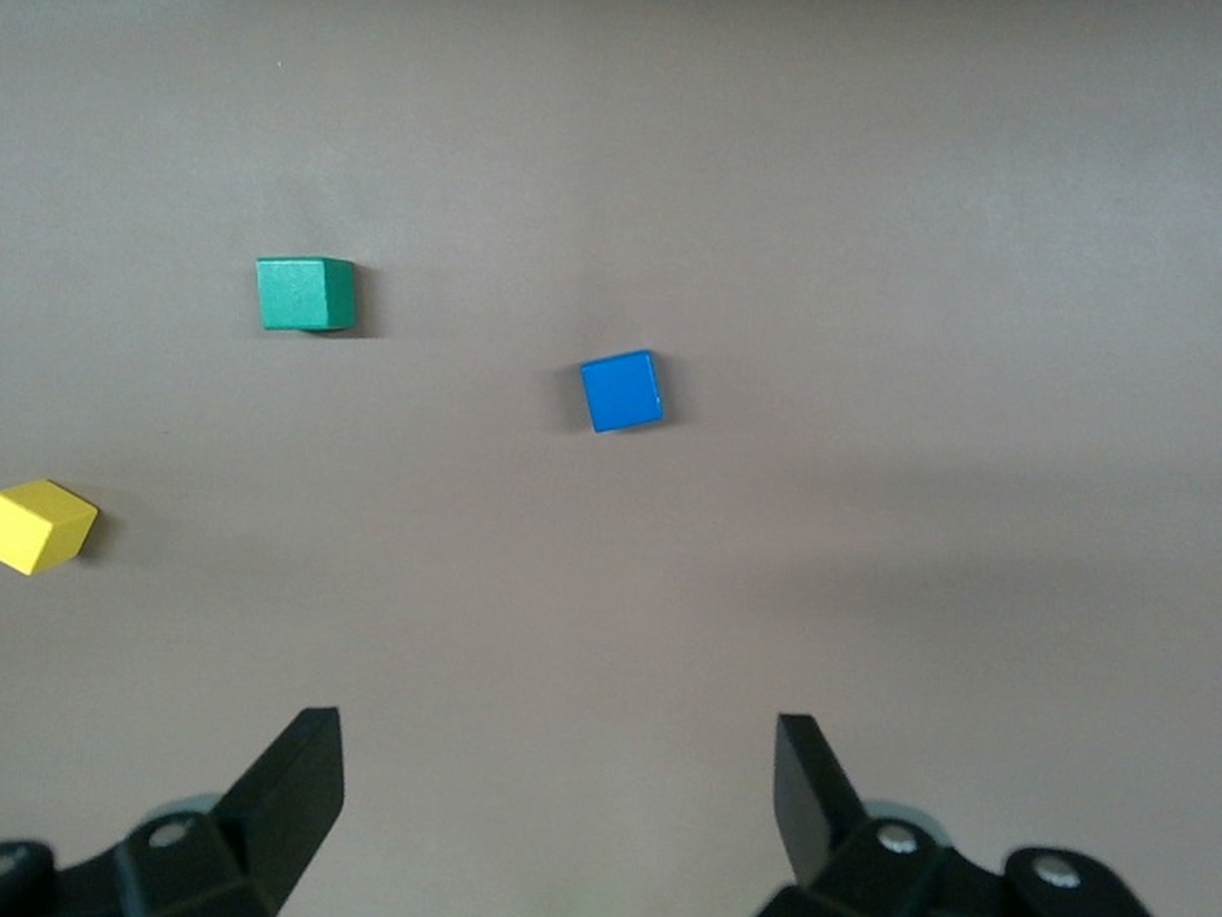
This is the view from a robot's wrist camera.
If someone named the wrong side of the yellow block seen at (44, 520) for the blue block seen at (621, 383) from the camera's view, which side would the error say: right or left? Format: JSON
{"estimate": "left"}
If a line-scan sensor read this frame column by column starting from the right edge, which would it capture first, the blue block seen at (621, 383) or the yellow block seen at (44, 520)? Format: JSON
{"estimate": "the blue block"}
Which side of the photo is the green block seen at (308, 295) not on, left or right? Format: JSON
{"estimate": "right"}
